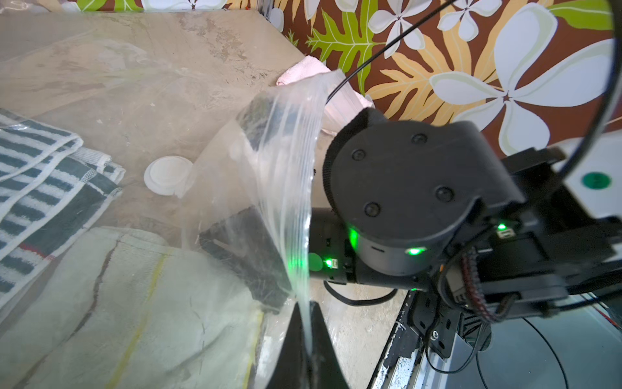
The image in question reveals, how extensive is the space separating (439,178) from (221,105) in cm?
40.0

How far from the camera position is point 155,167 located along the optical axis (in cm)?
29.5

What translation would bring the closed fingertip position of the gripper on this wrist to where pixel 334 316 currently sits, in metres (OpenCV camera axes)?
(0.034, 0.105, 0.191)

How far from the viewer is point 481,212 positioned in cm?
8.2

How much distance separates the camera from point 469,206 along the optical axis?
0.266 ft

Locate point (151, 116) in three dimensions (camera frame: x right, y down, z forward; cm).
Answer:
(-24.0, -10.6, 33.2)

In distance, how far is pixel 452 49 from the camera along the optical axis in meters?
0.457

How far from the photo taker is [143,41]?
1.324 ft

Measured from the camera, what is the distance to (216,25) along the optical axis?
0.519 m

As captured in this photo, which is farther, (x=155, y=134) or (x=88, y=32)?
(x=88, y=32)

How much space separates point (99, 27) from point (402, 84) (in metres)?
0.629

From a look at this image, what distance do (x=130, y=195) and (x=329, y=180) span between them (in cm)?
28.1

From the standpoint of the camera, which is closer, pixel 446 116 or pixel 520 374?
pixel 520 374

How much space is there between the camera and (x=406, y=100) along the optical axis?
1.849 ft

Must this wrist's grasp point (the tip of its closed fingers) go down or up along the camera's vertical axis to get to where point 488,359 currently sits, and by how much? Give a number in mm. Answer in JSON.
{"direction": "down", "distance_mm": 195}

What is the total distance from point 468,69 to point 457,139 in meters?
0.505

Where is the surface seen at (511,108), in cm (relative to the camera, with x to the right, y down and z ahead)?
(41.1, -15.7, 44.0)

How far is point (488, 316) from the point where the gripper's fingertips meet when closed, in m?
0.094

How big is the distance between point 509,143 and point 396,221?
56.3cm

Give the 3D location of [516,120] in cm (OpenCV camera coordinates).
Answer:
(42.5, -13.5, 44.4)

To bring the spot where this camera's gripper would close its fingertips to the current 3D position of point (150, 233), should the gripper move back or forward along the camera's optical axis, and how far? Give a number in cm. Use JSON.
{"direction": "forward", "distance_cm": 15.2}

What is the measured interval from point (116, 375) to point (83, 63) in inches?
16.00

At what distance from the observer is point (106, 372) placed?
0.188 meters

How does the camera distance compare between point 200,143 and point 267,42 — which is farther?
point 267,42

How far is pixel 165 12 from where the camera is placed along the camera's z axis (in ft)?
1.542

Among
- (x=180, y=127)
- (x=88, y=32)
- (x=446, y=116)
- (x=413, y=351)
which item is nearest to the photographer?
(x=413, y=351)

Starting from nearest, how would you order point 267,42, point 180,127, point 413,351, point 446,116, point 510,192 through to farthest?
1. point 510,192
2. point 413,351
3. point 180,127
4. point 446,116
5. point 267,42
